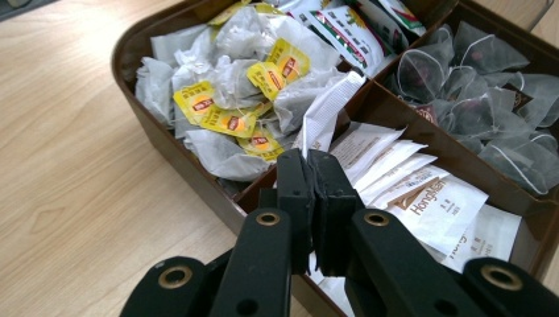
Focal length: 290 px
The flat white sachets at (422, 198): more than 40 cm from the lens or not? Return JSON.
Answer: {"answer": false}
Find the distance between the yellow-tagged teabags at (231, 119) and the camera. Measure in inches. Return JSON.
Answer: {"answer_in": 7}
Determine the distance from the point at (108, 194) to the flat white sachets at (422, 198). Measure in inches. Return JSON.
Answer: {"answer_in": 8}
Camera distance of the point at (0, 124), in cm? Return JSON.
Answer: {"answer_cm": 21}
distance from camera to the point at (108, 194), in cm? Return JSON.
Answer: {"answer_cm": 19}
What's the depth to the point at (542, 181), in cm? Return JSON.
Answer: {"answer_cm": 17}
